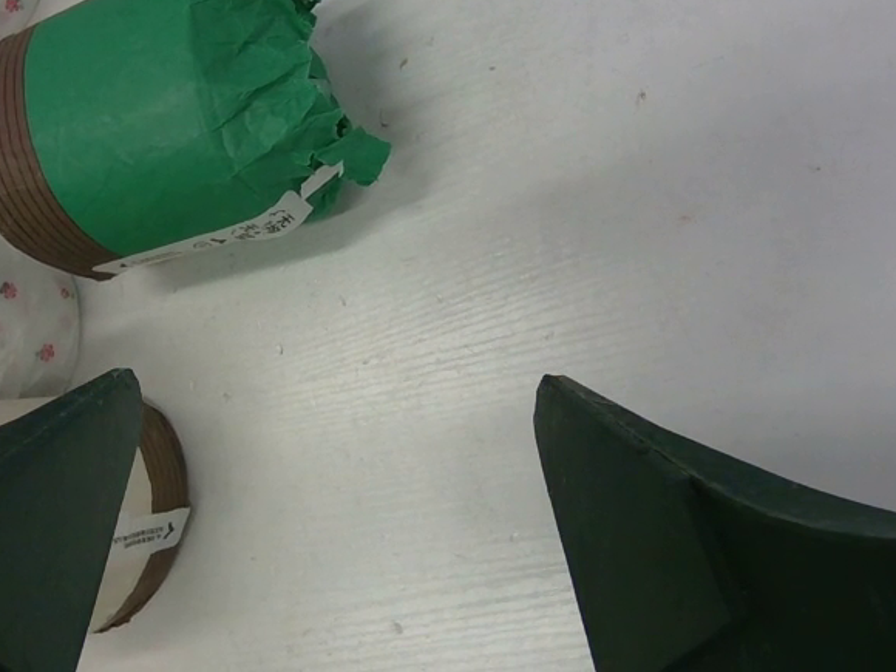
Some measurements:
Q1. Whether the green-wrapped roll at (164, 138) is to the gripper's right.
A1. no

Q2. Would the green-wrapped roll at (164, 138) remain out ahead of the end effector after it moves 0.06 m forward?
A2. yes

